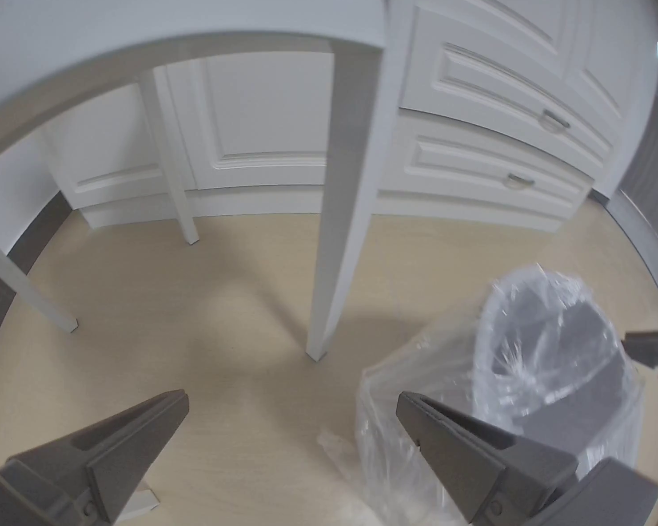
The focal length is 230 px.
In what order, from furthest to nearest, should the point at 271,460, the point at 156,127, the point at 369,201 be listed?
the point at 156,127, the point at 271,460, the point at 369,201

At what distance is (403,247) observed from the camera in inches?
20.51

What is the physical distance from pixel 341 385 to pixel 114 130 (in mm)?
627

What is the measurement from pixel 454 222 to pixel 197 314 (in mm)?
667

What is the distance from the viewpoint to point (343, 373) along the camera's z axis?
1.054 feet

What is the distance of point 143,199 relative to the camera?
0.441 m

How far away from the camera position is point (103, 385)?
0.754 ft

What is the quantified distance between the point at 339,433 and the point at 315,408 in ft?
0.157

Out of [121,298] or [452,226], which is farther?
[452,226]

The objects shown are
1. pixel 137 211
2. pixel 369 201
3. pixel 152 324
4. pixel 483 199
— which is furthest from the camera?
pixel 483 199

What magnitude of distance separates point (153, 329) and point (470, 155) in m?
0.735

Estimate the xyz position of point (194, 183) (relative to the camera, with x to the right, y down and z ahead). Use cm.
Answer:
(-28.6, -18.0, 43.4)

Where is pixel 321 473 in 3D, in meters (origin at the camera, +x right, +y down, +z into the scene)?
(0.001, 0.267, 0.224)

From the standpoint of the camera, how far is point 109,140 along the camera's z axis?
0.311m

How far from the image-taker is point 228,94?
1.054 ft

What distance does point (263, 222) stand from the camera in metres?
0.525

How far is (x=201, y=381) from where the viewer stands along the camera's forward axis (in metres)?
0.279

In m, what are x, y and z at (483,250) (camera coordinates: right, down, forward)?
(0.403, -0.037, 0.554)

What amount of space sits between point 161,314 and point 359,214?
393mm

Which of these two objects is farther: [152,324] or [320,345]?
[152,324]

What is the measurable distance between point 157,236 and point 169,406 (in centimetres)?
54.5

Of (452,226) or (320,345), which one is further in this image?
(452,226)

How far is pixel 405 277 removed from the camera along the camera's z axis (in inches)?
18.14
